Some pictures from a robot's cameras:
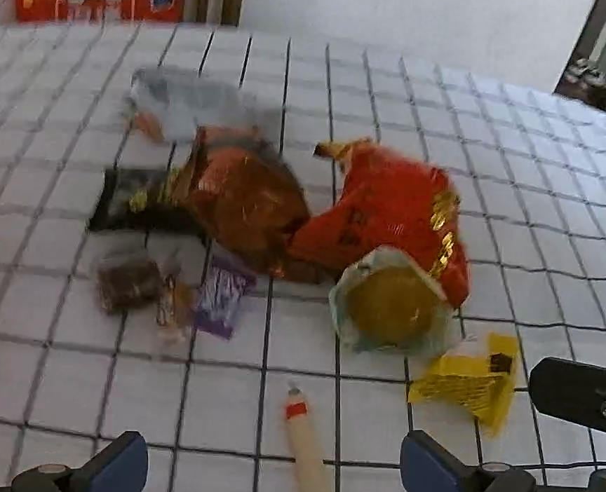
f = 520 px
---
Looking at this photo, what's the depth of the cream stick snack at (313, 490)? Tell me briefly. Maybe 8.5 in.
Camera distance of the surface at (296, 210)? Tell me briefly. Roughly 11.1 in.
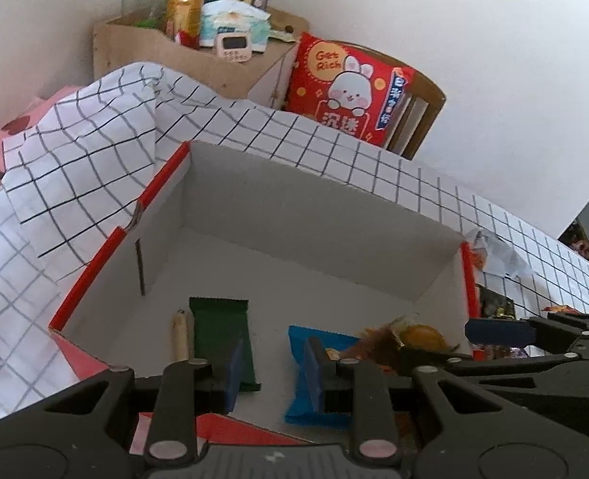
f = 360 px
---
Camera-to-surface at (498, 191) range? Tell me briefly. 49.0 in or so.
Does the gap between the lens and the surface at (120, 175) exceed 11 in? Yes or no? yes
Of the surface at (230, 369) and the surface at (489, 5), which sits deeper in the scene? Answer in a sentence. The surface at (489, 5) sits farther back.
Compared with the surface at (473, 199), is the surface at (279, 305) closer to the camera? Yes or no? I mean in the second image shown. yes
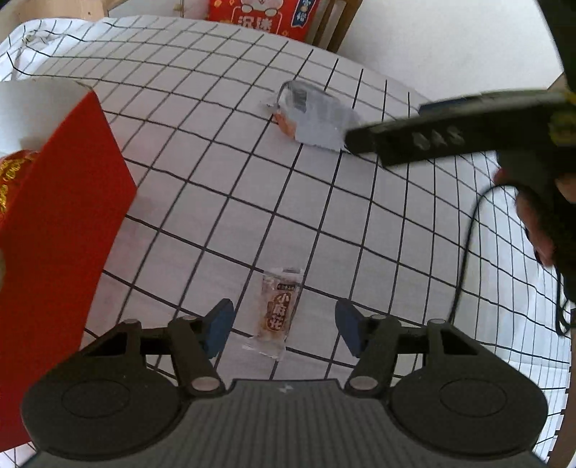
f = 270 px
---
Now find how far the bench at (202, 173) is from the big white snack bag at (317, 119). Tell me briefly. Approximately 4.6 in.
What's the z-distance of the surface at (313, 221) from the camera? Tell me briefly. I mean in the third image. About 8.6 in from the camera.
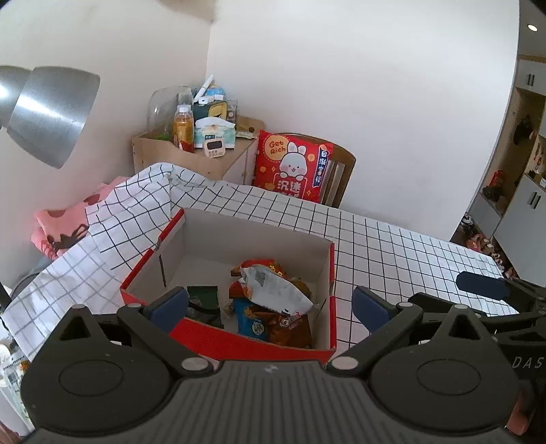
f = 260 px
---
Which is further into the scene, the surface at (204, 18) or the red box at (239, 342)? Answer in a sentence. The surface at (204, 18) is more distant.
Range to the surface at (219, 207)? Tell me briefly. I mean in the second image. 13.8 in.
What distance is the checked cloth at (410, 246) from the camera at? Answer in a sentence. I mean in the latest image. The depth is 25.5 in.
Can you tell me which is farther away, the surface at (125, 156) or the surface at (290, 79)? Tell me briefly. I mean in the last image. Looks like the surface at (290, 79).
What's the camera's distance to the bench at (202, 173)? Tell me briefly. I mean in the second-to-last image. Approximately 8.5 in.
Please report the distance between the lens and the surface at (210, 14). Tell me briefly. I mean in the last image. Approximately 35.7 in.
